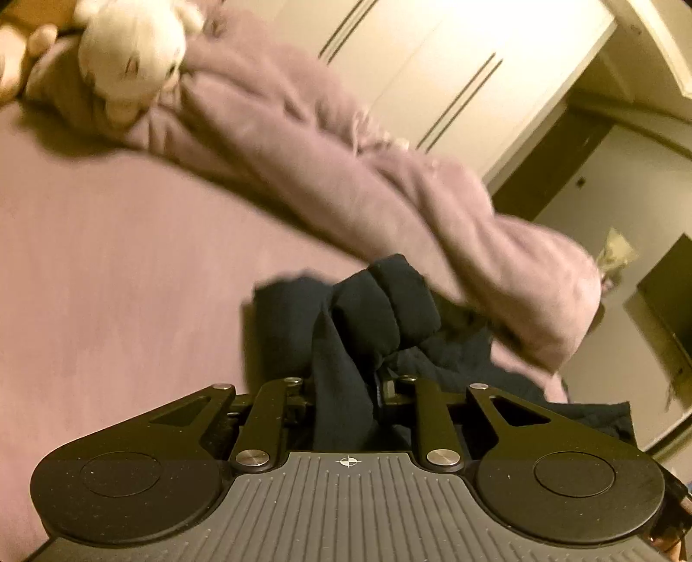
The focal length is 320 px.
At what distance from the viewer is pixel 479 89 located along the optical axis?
60.80 inches

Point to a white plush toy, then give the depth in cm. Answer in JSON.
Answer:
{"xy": [129, 56], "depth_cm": 24.4}

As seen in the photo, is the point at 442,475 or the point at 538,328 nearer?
the point at 442,475

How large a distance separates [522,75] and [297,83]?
1783 mm

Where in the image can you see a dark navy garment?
(381, 311)

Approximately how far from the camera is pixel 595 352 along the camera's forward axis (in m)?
1.658

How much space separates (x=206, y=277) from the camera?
0.311m

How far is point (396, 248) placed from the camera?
0.490 m

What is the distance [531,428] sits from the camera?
0.212 feet

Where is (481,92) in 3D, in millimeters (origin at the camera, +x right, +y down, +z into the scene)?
(809, -1158, 1556)

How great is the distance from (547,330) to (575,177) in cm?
287.3

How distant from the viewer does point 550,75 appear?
1.393 meters

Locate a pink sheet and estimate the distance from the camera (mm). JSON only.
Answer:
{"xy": [108, 268], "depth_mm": 241}

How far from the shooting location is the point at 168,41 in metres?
0.280

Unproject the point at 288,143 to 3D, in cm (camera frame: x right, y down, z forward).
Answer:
(-8.1, -20.0, 41.7)

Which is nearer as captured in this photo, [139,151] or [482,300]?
[139,151]

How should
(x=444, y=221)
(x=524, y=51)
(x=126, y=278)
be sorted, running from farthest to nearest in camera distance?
(x=524, y=51) → (x=444, y=221) → (x=126, y=278)

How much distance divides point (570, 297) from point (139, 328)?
0.701m

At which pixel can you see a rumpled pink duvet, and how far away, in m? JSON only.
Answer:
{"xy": [346, 172], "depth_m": 0.454}

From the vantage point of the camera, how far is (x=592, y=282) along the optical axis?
1.943ft

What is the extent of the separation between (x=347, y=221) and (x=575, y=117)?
153.20 inches
